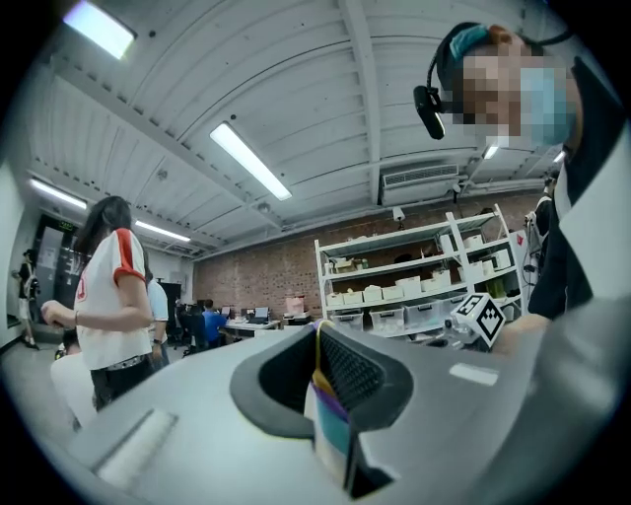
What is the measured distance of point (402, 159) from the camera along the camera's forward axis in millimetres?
1587

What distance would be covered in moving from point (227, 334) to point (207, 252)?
8.607ft

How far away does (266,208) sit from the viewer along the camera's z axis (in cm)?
206.5

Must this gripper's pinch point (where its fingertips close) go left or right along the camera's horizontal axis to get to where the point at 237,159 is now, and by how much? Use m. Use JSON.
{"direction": "left", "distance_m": 0.753}

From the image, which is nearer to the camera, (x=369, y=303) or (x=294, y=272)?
(x=369, y=303)

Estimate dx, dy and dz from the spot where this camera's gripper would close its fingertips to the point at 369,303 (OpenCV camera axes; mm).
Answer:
(684, 589, 1661)

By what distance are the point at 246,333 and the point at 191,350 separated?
50.09 inches

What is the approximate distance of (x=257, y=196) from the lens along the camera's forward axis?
2.39 m

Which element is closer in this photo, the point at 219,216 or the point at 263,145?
the point at 263,145

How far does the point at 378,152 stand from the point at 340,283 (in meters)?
2.05

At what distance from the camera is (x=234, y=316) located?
318.2cm

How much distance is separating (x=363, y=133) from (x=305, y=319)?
2808mm

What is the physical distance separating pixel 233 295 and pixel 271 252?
1488 millimetres

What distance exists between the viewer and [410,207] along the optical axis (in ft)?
8.02

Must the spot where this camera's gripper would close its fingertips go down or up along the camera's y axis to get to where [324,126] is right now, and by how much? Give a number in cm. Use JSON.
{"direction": "up", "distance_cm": 143.2}

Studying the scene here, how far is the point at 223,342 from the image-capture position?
2.31m

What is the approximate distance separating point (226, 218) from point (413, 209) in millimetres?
3757

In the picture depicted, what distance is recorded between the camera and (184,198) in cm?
200.5

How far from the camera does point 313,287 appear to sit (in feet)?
8.99

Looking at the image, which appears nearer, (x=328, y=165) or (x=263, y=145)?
(x=263, y=145)

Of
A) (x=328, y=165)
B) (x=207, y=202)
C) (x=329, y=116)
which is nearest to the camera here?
(x=329, y=116)

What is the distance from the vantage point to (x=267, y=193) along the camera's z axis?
234.1 cm

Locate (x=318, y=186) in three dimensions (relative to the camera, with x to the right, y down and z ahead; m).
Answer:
(0.072, -1.090, 2.345)

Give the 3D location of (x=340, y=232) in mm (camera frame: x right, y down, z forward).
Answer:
(499, -391, 2811)

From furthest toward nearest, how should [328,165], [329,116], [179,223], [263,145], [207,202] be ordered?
[179,223] → [207,202] → [328,165] → [263,145] → [329,116]

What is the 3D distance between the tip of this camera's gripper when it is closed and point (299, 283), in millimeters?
2808

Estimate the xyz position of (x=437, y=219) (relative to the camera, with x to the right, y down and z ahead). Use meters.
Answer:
(2.225, -0.604, 2.223)
